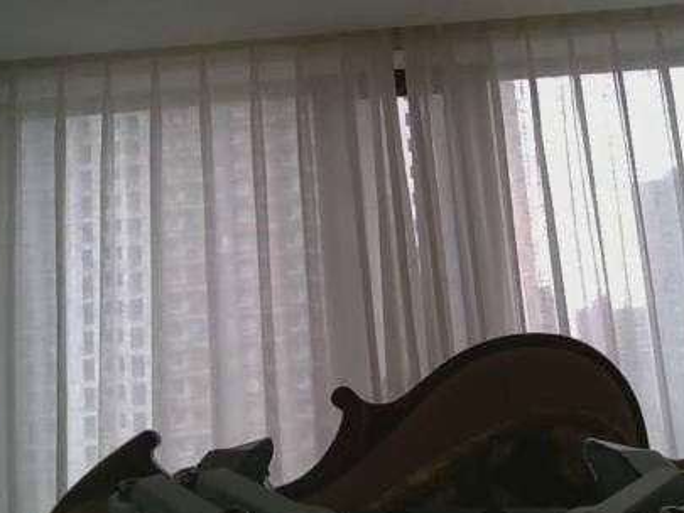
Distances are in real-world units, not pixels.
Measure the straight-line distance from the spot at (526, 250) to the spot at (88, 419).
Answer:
5.5 feet
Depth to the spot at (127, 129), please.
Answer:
8.5 feet
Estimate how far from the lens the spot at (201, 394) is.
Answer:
7.7 feet
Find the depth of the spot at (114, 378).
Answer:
7.9 feet
